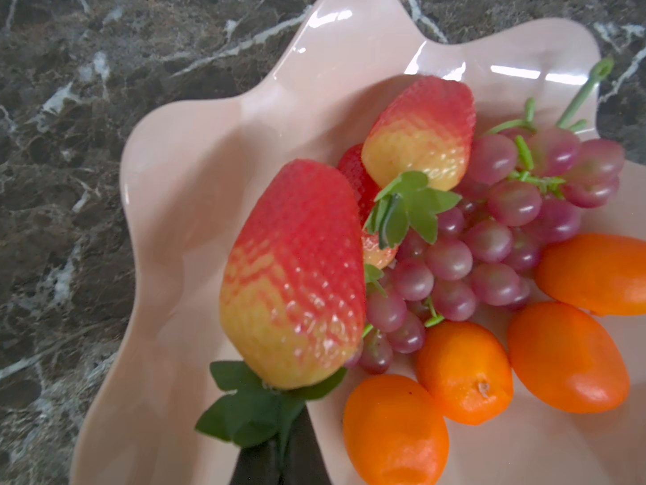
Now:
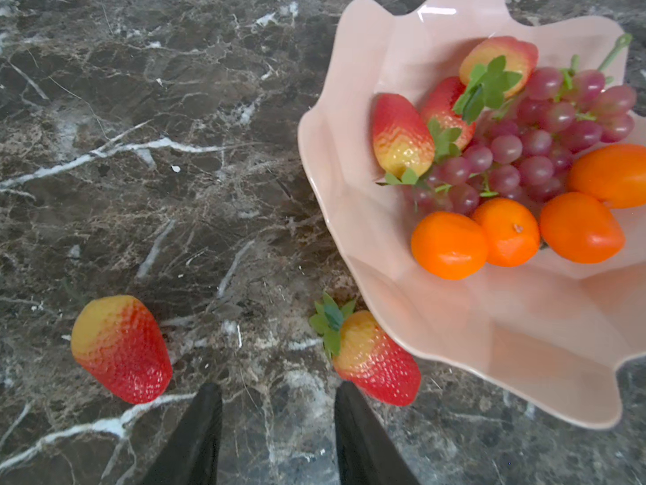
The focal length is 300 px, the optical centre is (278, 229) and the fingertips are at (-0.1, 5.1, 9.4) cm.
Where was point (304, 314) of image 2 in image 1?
out of view
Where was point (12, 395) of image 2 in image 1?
out of view
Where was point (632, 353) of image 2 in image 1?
out of view
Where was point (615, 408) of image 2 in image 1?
out of view
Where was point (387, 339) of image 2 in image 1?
out of view
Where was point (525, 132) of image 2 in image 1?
[471, 217]
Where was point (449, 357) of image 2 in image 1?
out of view
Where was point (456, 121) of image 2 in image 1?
[374, 244]
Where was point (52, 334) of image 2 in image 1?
out of view
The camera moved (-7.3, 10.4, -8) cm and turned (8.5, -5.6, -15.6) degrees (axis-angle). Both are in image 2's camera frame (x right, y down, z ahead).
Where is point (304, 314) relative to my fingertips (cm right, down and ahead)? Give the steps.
Same point in image 1: out of view, so can't triangulate
Estimated depth ≈ 19.9 cm
Right of the camera ≈ 1.7 cm
Down from the camera ≈ 5.3 cm
From the fingertips = (right, down, depth) - fingertips = (1.7, 5.3, 19.9) - (-0.1, 5.1, 9.4) = (1.8, 0.2, 10.5) cm
Between the fingers? no
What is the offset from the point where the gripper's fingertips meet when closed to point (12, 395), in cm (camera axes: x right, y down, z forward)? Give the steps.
Same point in image 1: out of view, so can't triangulate
Estimated depth ≈ 17.2 cm
Right of the camera ≈ -15.3 cm
Down from the camera ≈ 8.9 cm
From the fingertips = (right, down, depth) - fingertips = (-15.3, 8.9, 17.2) - (-0.1, 5.1, 9.4) = (-15.2, 3.8, 7.8) cm
Between the fingers? no
